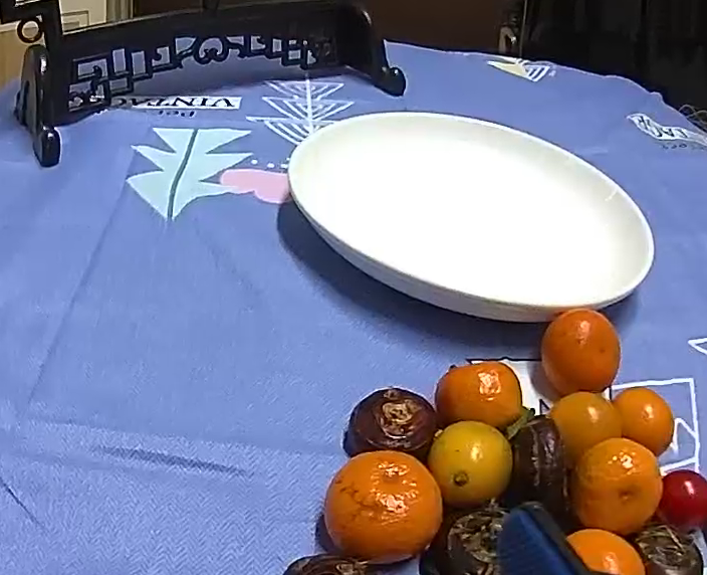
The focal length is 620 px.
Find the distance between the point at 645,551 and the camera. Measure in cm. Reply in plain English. The distance between the lens and the point at 645,551 is 21.7 cm.
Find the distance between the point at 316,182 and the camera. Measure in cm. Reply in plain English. The distance between the lens and the point at 316,182 is 42.3 cm.
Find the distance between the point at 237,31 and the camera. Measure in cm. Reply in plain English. The distance between the lens and the point at 237,31 is 59.8 cm.
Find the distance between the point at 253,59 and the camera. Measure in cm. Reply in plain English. The distance between the lens and the point at 253,59 is 63.4 cm.
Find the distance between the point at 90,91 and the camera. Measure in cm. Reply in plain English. The distance between the lens and the point at 90,91 is 53.9 cm.
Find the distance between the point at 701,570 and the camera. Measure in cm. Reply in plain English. The distance between the lens and the point at 701,570 is 21.5 cm.
